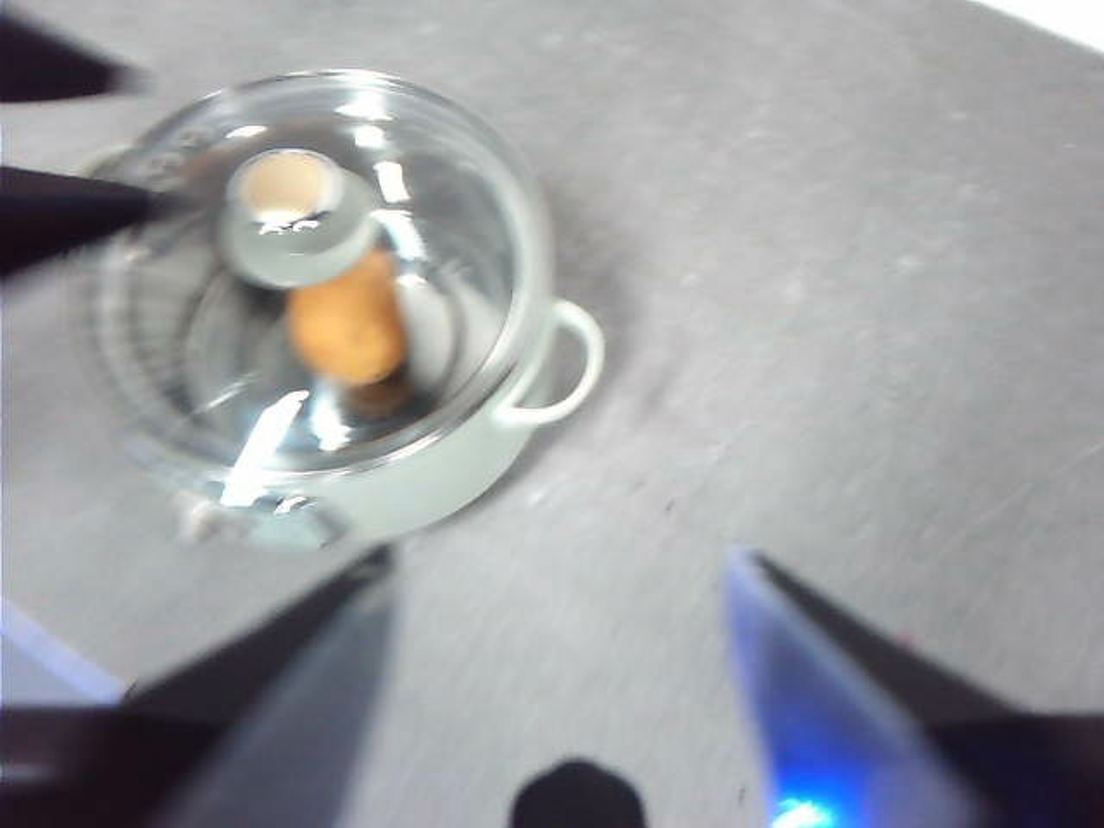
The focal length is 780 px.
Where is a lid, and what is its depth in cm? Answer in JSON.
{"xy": [338, 294], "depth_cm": 42.0}
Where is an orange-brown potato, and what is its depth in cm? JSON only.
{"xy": [347, 332], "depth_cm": 42.4}
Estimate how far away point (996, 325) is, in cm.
54.8
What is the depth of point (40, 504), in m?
0.483
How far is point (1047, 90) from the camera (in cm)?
63.0
